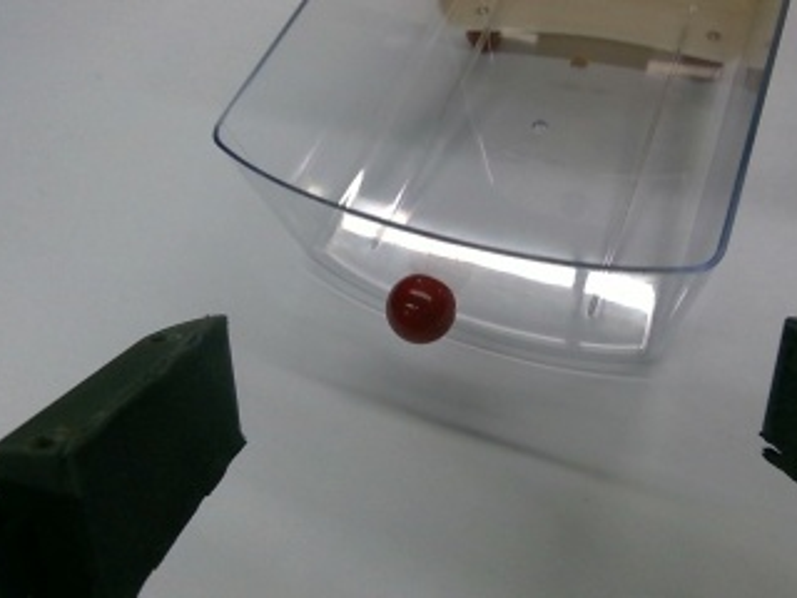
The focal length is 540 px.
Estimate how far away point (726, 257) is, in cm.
17.3
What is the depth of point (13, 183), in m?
0.24
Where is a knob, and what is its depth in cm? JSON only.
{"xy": [422, 310], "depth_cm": 13.9}
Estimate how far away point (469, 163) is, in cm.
20.9
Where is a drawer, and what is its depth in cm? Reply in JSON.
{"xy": [489, 175], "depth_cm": 20.4}
